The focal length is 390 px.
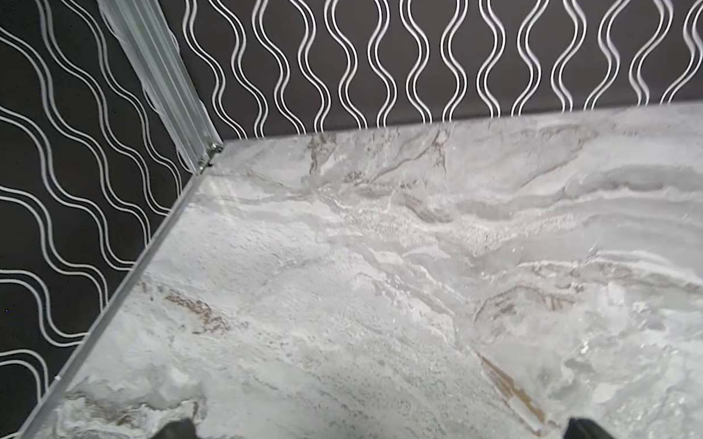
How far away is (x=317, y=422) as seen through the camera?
222 millimetres

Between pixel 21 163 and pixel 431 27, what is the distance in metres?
0.391

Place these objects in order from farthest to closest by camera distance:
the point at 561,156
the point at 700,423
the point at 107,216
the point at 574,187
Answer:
the point at 107,216 → the point at 561,156 → the point at 574,187 → the point at 700,423

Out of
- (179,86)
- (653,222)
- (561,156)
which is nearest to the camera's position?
(653,222)

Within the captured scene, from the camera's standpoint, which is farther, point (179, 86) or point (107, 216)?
point (179, 86)

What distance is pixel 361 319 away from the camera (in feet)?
0.873

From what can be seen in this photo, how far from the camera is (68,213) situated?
0.363 m

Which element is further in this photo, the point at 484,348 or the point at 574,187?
the point at 574,187

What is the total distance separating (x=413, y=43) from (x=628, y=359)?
35.3cm

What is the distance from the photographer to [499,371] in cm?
21.9

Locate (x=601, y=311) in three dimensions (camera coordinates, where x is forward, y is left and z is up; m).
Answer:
(0.232, -0.160, -0.055)

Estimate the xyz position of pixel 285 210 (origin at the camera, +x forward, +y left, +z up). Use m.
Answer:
(0.372, 0.061, 0.009)

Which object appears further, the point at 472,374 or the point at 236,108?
the point at 236,108

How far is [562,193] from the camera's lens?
313 mm

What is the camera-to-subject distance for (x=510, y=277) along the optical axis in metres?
0.265

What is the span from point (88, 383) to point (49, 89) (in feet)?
0.779

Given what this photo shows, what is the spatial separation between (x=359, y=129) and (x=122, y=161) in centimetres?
26.5

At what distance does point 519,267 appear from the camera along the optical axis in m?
0.269

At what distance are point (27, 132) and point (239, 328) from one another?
23.3cm

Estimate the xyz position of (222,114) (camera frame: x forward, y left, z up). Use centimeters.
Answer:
(51.8, 16.5, 12.8)

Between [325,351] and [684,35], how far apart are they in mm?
465

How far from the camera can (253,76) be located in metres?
0.481

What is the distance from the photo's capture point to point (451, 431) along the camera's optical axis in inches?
7.94
